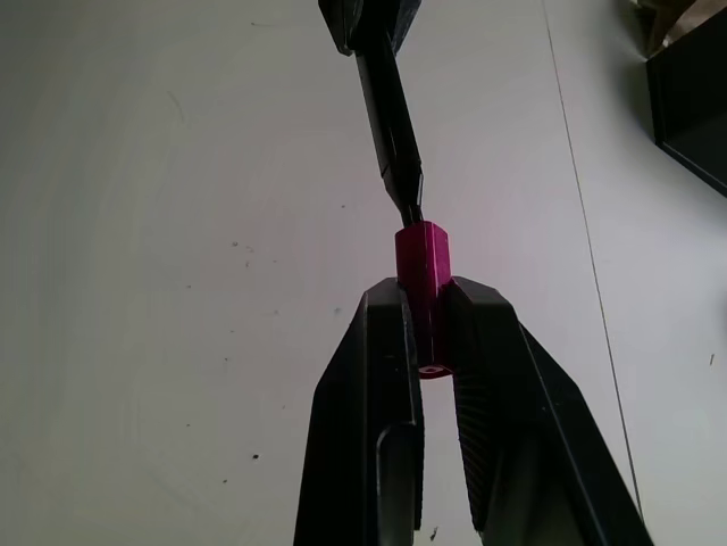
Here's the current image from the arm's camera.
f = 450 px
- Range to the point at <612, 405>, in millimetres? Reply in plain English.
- From the viewpoint of this photo, the point at <612, 405> is 255 mm away.
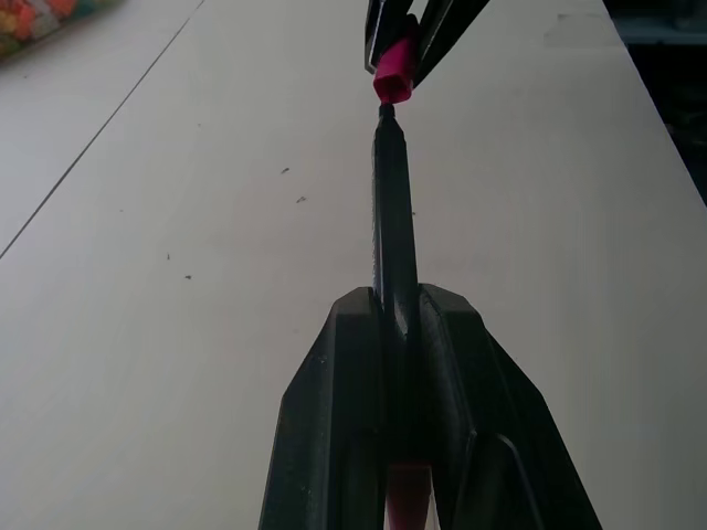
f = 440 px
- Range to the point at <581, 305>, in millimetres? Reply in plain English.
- From the viewpoint of this photo, the point at <581, 305> is 183 mm away.
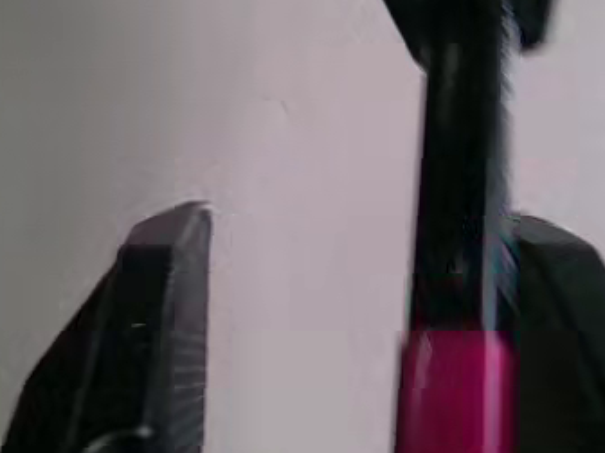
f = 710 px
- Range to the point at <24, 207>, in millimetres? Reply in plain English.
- From the viewpoint of this photo, the point at <24, 207> is 164 mm away.
